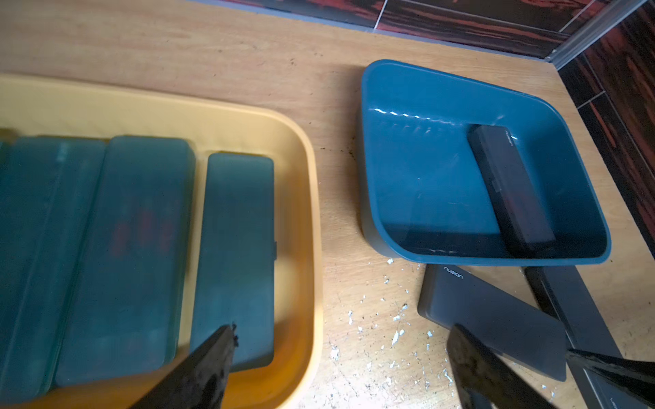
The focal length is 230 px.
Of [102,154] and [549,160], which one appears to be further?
[549,160]

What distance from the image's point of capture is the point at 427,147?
0.37 metres

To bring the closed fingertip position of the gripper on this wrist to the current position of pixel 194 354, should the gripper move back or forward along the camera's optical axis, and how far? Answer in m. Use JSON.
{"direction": "back", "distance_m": 0.019}

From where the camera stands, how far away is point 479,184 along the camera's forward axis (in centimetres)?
37.3

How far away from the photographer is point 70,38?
0.28 metres

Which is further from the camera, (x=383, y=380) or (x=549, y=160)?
(x=549, y=160)

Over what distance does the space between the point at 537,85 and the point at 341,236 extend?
613mm

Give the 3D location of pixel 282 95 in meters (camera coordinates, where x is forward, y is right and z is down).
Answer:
(0.334, -0.077, -0.152)

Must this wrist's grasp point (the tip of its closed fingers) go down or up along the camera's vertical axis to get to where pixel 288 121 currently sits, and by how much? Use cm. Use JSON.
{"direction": "up", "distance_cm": 13.1}

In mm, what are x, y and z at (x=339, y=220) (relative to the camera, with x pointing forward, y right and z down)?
(293, 6, 17)

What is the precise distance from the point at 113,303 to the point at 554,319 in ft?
1.61

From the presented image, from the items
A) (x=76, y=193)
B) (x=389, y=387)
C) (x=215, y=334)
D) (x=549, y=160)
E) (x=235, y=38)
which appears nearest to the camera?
(x=215, y=334)

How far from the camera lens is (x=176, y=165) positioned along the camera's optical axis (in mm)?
232

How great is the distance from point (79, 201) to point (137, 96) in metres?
0.10

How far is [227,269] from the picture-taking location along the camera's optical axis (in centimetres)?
21.5

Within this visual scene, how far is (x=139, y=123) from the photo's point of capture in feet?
0.74

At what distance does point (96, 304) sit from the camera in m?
0.18

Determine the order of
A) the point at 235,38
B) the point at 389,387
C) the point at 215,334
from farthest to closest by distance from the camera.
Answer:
the point at 235,38, the point at 389,387, the point at 215,334

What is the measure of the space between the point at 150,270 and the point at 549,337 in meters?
0.46

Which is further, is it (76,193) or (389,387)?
(389,387)

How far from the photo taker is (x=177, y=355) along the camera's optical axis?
0.661 ft

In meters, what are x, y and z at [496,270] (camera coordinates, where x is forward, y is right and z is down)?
(0.333, 0.233, 0.087)

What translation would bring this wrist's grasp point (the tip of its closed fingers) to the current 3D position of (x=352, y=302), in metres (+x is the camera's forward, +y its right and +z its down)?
(0.170, 0.020, 0.053)

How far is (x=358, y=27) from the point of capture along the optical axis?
1.430ft

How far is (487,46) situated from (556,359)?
596 millimetres

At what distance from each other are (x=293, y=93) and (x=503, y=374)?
0.36 meters

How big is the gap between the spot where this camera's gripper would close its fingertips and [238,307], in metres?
0.15
